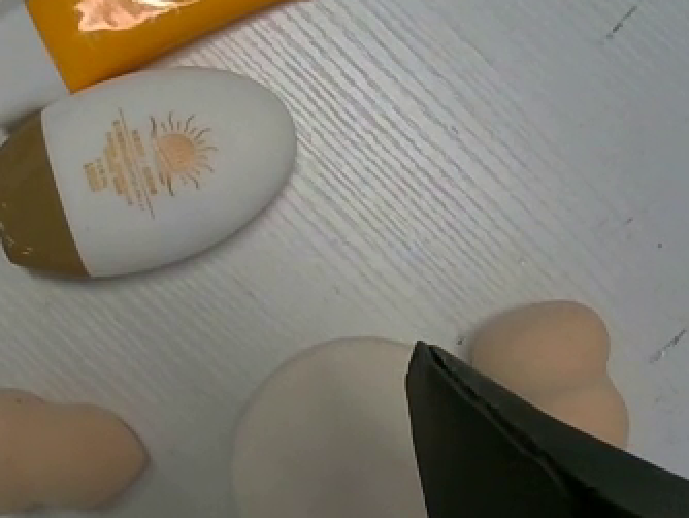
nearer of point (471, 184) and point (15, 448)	point (15, 448)
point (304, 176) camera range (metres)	0.27
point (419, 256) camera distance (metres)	0.27
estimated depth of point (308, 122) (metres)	0.27
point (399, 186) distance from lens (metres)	0.27
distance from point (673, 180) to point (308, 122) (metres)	0.12
